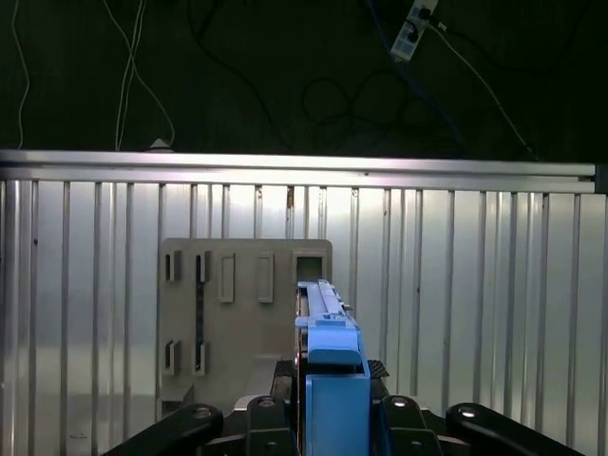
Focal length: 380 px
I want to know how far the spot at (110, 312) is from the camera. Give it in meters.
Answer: I'd say 0.470 m.
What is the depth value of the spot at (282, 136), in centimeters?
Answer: Roughly 130.3 cm.
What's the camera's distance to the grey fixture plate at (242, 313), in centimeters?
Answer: That's 45.9 cm.
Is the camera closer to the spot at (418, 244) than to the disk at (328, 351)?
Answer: no
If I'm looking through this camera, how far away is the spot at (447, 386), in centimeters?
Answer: The spot at (447, 386) sits about 47.0 cm away.
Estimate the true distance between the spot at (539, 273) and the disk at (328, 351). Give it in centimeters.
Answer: I get 45.2 cm.
